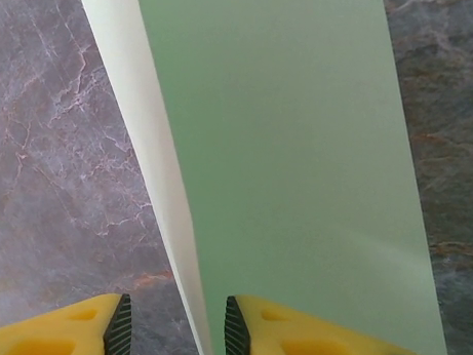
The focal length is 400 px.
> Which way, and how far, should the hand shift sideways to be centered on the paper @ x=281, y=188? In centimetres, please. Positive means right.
2.9
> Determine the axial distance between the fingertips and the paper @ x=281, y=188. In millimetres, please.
30
